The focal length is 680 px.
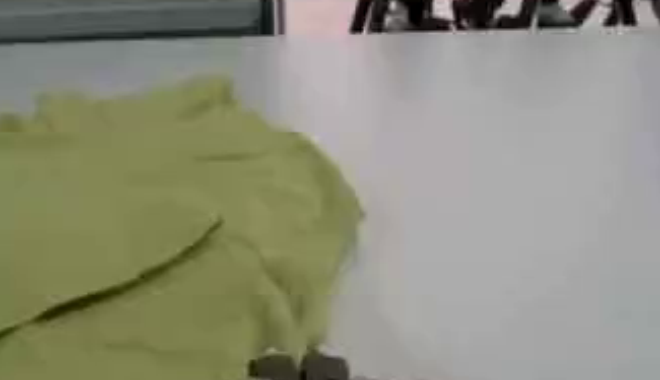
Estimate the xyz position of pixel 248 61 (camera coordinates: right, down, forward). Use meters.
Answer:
(-0.074, -0.113, 0.602)

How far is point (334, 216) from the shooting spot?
35.5 cm

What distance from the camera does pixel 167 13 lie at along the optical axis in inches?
41.66

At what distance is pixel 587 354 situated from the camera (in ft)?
0.872

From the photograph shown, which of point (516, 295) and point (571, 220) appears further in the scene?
point (571, 220)

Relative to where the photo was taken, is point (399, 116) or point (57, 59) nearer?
point (399, 116)

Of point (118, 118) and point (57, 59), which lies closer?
point (118, 118)

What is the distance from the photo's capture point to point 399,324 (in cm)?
28.1

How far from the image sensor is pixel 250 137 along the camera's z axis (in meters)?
0.443

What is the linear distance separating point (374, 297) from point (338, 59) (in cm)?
34.6

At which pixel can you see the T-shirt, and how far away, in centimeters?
(31,246), 32.9 centimeters

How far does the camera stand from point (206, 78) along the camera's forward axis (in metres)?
0.521

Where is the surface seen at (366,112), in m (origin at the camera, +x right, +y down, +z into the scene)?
(0.025, -0.054, 0.489)

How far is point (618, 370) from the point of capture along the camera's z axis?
0.846ft

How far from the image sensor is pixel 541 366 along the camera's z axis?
0.851 ft

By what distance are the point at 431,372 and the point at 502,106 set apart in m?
0.287

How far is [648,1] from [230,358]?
1.372 meters

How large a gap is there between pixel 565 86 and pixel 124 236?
0.363 metres
